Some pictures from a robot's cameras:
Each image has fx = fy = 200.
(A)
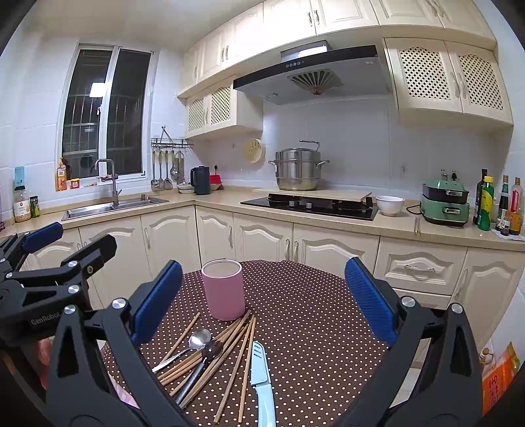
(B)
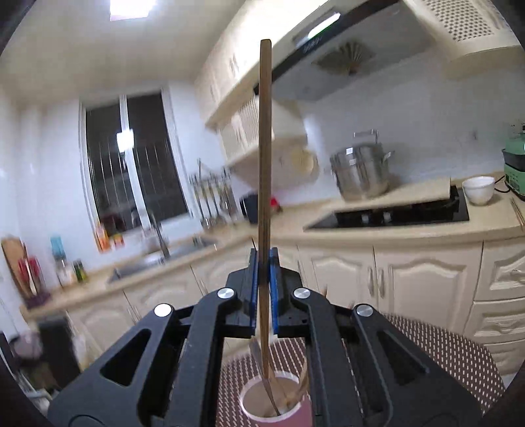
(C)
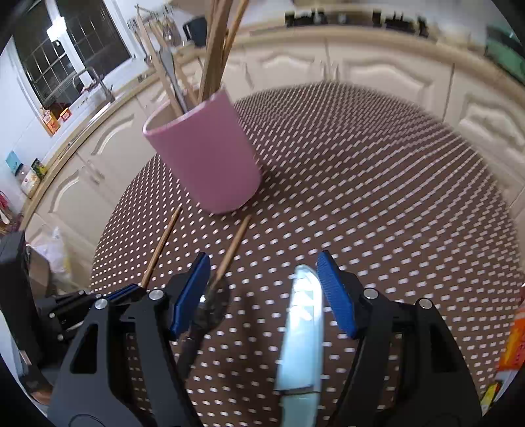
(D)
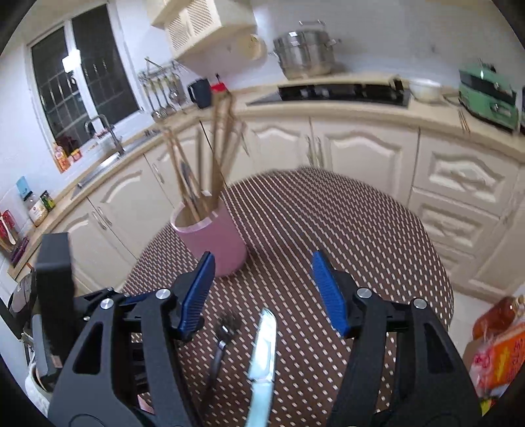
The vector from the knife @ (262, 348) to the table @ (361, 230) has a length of 0.23 m.
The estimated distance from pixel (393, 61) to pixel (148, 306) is 1.26 m.
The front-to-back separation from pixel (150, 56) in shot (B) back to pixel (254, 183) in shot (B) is 0.84 m.
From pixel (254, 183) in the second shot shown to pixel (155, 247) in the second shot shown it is 1.12 m.
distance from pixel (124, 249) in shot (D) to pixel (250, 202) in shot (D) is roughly 1.08 m
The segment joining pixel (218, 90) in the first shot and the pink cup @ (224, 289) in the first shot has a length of 1.66 m.
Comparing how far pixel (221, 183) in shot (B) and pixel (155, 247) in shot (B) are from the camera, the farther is pixel (221, 183) in shot (B).
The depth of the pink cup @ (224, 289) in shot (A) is 0.38 m.
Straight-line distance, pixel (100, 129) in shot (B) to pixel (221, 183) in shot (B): 1.33 m.
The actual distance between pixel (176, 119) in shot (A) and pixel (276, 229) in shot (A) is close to 1.60 m.
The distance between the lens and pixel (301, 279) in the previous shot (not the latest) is 0.14 m.
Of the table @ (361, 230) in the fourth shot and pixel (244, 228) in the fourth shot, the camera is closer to the table @ (361, 230) in the fourth shot.
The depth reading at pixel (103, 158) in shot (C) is 0.80 m.
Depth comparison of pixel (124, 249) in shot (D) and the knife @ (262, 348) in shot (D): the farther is pixel (124, 249) in shot (D).
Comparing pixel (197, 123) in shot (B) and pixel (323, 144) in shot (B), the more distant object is pixel (197, 123) in shot (B).
